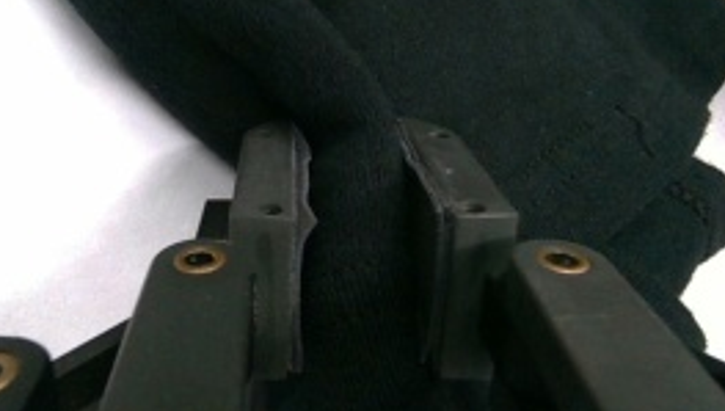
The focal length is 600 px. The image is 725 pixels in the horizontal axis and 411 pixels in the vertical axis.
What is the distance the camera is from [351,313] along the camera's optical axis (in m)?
0.094

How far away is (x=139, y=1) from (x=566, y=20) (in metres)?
0.147

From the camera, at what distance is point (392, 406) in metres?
0.095

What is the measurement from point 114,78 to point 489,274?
0.243 ft

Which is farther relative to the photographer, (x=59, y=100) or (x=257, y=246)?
(x=59, y=100)

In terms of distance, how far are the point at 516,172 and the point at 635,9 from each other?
0.334ft

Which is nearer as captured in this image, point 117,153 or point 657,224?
point 117,153

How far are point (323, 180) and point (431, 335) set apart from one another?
3.0cm

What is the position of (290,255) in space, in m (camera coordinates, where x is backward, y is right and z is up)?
(-0.078, -0.009, -0.006)

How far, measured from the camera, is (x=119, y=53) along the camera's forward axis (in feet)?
0.336

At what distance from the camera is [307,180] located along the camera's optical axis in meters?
0.099

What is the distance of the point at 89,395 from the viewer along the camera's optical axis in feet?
0.215

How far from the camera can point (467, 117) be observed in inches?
6.67

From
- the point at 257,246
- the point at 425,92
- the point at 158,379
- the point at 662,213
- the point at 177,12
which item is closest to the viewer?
the point at 158,379

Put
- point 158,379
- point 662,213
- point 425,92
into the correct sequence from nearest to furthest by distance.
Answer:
point 158,379 → point 425,92 → point 662,213

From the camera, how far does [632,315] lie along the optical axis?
2.70 inches

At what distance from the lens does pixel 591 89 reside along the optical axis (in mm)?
191

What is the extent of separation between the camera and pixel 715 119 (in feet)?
0.746

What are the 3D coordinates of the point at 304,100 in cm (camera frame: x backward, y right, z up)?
(-10.5, -1.0, 1.9)

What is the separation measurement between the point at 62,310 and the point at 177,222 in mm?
28

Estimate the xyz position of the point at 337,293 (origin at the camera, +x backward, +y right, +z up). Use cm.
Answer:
(-9.3, -0.4, -1.3)

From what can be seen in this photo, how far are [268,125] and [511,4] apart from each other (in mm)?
112
